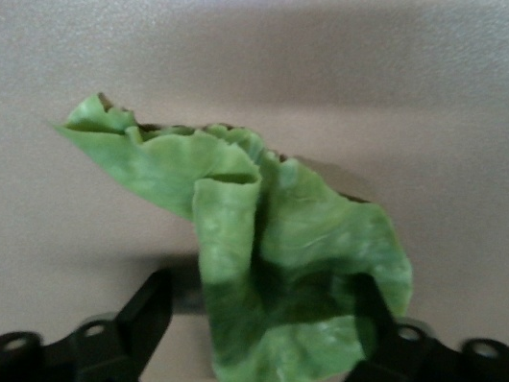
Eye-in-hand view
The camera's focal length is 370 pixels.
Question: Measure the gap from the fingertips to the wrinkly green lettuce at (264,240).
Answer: 4.9 cm from the fingertips.

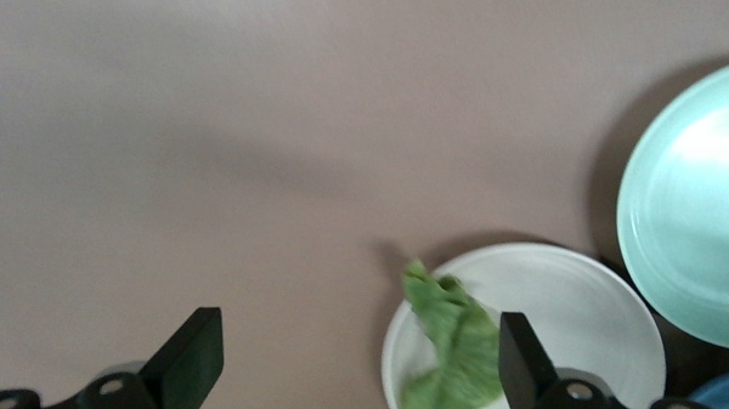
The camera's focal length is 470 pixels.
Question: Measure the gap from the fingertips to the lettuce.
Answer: 21.1 cm from the fingertips.

